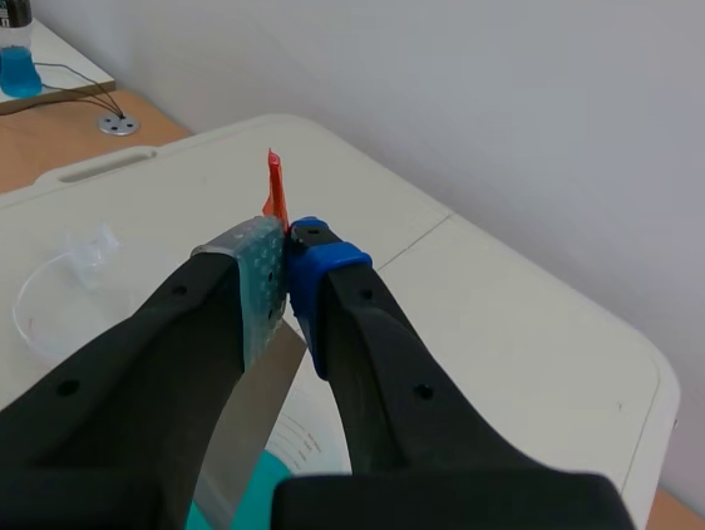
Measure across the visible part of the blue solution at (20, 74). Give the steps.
True span ≈ 9.1 cm
Endpoints: (20, 47), (20, 97)
Span in the image = 97 - 47 = 50 px
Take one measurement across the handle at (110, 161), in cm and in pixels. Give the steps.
True span ≈ 12.9 cm
Endpoints: (36, 185), (154, 148)
Span in the image = √((154 - 36)² + (185 - 148)²) = 124 px
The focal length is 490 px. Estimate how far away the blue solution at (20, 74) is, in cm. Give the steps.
Depth = focal length × true span / span in the image = 490 × 9.1 / 50 = 89.2 cm
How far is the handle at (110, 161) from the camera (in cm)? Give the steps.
Depth = focal length × true span / span in the image = 490 × 12.9 / 124 = 51.0 cm
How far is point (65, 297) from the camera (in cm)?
31.4
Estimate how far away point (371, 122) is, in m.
0.690
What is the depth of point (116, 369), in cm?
6.8
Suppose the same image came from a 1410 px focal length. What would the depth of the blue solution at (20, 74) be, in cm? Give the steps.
Depth = focal length × true span / span in the image = 1410 × 9.1 / 50 = 256.6 cm
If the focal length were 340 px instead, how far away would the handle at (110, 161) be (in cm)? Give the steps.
Depth = focal length × true span / span in the image = 340 × 12.9 / 124 = 35.4 cm
